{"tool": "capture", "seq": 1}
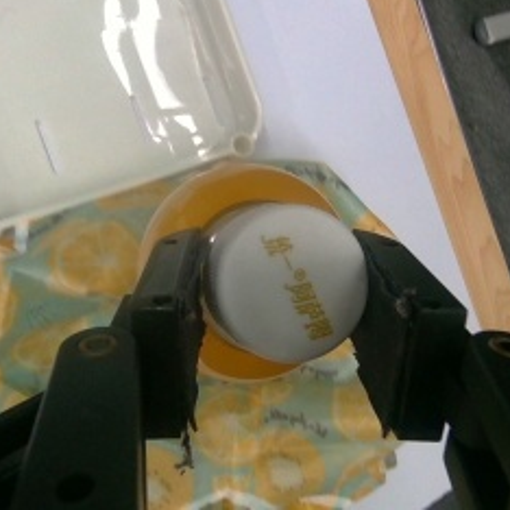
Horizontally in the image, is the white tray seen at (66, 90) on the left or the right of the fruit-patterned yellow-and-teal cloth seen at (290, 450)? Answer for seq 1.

left

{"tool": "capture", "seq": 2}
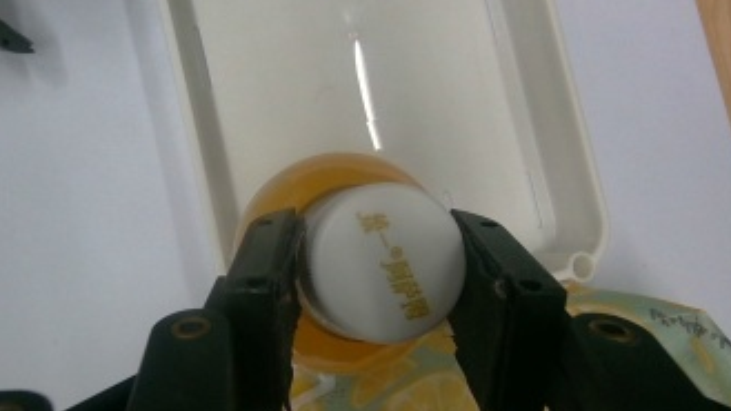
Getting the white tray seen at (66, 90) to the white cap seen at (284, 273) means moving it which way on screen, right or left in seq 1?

right

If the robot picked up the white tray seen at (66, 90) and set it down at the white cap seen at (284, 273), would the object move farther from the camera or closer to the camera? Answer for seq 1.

closer

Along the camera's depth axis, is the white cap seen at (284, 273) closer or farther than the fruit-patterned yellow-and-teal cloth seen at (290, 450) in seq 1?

closer

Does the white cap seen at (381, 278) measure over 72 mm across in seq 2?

no

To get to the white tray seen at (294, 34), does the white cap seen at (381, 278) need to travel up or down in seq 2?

up

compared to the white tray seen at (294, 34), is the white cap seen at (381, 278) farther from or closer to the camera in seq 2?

closer

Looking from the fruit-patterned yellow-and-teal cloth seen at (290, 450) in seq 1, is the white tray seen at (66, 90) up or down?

up

